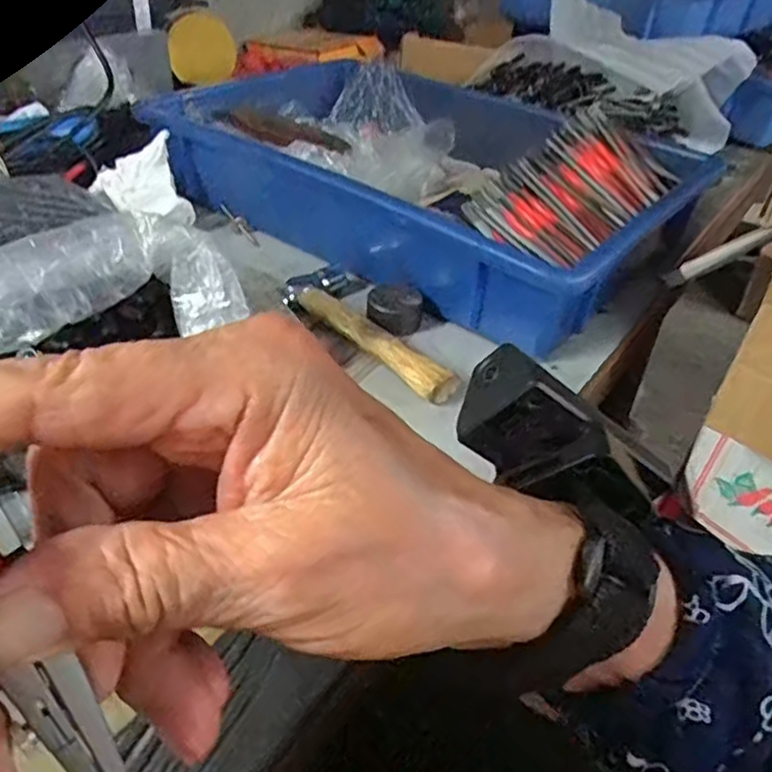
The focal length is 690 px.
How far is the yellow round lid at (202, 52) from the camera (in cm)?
70.9
